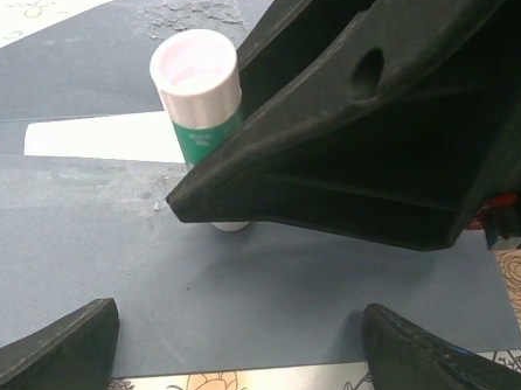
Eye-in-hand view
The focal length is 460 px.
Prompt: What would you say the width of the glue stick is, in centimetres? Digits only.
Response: 1.8

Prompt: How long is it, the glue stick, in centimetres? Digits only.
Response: 2.6

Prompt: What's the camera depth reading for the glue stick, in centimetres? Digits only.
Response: 10.5

